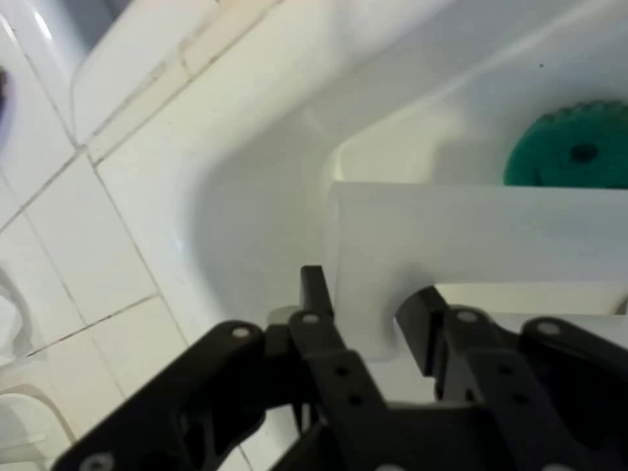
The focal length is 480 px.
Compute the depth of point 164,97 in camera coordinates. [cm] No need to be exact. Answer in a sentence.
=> Along the camera's viewing axis, point 164,97 is 27 cm out.
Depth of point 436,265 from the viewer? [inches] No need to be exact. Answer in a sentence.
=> From where the picture was taken, point 436,265 is about 6 in away.
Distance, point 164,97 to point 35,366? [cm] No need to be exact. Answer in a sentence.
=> The estimated distance from point 35,366 to point 164,97 is 35 cm.
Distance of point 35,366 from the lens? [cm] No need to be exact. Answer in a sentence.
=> The distance between the lens and point 35,366 is 47 cm.
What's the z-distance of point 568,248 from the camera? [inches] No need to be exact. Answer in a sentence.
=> The camera is separated from point 568,248 by 6 in.
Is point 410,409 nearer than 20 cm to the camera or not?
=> yep
